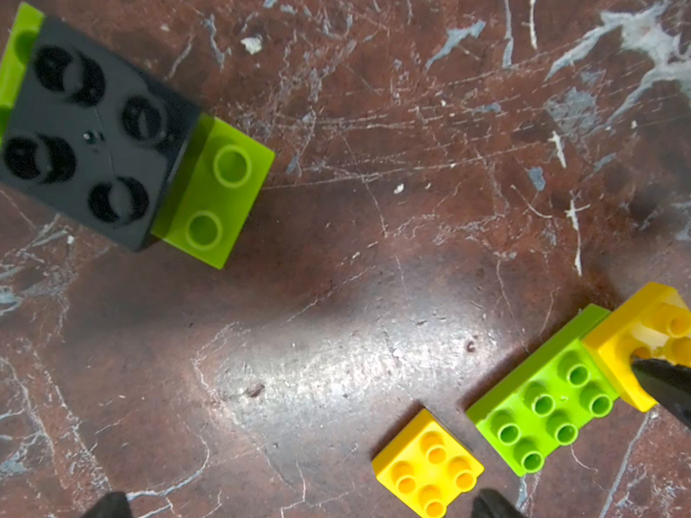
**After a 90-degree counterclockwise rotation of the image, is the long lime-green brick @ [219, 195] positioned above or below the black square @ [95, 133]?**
above

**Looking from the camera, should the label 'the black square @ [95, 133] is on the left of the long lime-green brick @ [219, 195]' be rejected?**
no

